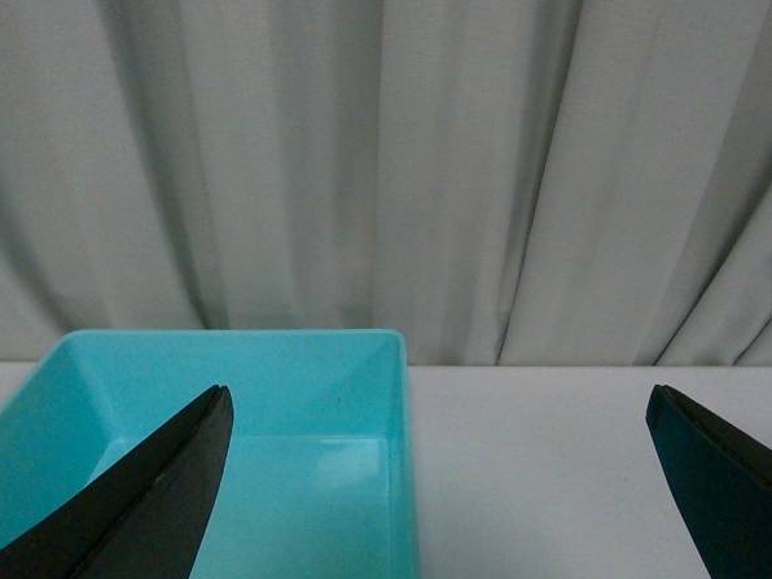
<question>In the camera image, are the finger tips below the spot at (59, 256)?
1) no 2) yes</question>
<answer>2</answer>
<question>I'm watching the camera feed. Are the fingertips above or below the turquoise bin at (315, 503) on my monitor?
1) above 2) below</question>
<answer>1</answer>
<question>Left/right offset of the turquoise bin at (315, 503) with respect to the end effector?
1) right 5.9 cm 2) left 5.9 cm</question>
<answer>2</answer>
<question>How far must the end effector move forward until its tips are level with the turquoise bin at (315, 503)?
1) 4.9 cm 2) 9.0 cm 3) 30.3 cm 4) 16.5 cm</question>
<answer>4</answer>
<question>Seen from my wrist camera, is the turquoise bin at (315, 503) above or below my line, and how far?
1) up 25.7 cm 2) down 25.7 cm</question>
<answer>2</answer>
